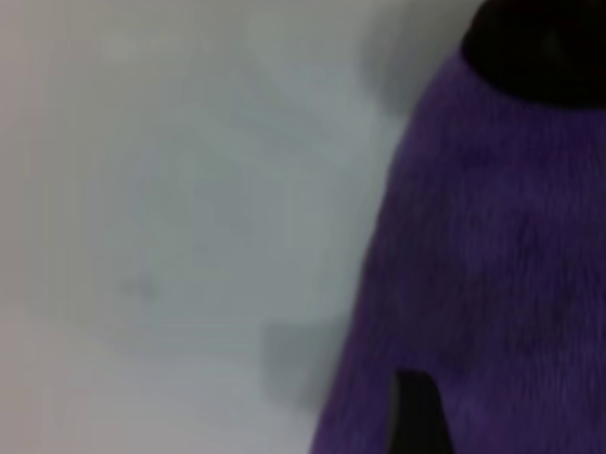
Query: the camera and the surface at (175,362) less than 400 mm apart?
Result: yes
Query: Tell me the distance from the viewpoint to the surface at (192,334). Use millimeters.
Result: Somewhere near 176 mm.
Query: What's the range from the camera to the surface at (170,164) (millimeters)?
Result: 170 mm, roughly.
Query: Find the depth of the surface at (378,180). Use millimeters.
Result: Roughly 166 mm from the viewpoint.
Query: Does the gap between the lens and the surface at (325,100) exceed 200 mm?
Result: no
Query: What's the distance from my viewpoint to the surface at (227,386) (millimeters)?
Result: About 177 mm from the camera.
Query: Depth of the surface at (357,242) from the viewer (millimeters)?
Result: About 169 mm from the camera.
